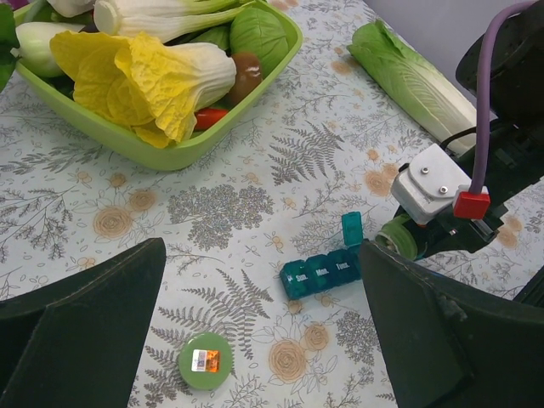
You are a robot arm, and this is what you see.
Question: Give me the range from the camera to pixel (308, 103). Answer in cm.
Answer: 55.2

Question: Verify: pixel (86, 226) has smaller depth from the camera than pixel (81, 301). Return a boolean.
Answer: false

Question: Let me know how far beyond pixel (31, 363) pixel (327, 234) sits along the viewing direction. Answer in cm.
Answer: 36.3

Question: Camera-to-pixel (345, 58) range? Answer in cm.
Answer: 65.1

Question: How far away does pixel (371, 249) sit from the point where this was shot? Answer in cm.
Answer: 13.5

